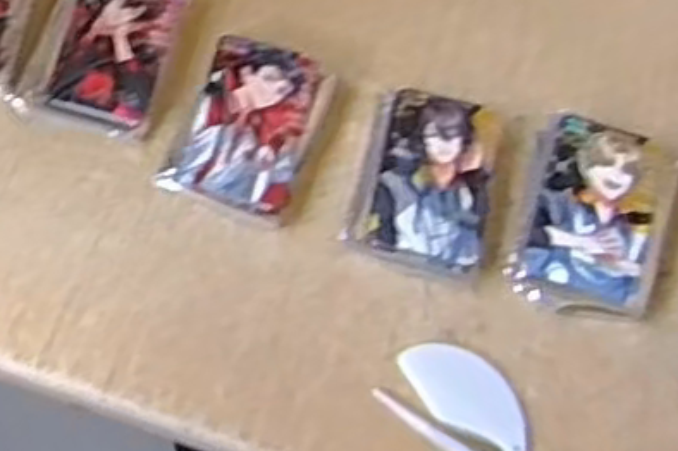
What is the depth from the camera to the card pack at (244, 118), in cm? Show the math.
Edge pixels: (280, 46), (219, 205)
Actual size across the line of sight ≈ 8.4 cm
Size in the image = √((280 − 219)² + (205 − 46)²) = 170 px
Focal length ≈ 1120 px
Depth = focal length × actual size / size in the image = 1120 × 8.4 / 170 = 55.3 cm
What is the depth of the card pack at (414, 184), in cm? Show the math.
Edge pixels: (455, 99), (409, 268)
Actual size across the line of sight ≈ 8.5 cm
Size in the image = √((455 − 409)² + (268 − 99)²) = 175 px
Depth = focal length × actual size / size in the image = 1120 × 8.5 / 175 = 54.4 cm
